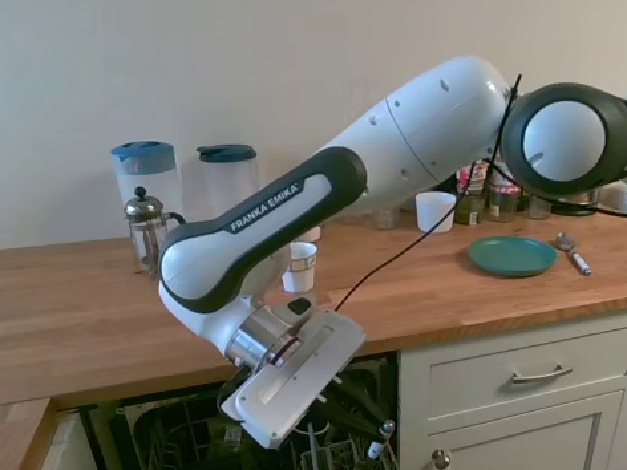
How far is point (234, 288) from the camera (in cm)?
56.8
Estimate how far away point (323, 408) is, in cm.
65.6
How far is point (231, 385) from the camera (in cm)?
64.0
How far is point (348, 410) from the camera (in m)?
0.658
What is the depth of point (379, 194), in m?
0.559
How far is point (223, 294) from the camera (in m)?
0.566
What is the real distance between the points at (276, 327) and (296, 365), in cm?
5.5
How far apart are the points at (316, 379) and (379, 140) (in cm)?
30.6
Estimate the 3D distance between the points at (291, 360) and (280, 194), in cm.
23.4
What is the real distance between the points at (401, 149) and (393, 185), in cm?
3.8
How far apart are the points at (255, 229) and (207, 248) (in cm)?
5.6
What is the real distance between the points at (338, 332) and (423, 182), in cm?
25.3
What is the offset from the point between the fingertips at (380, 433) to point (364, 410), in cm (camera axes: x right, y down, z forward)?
-2.0, -2.8, 0.1
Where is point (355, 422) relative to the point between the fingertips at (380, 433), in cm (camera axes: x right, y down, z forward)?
-3.1, -1.7, -1.3
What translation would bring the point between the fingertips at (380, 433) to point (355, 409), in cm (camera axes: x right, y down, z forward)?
-3.2, -2.9, 0.3
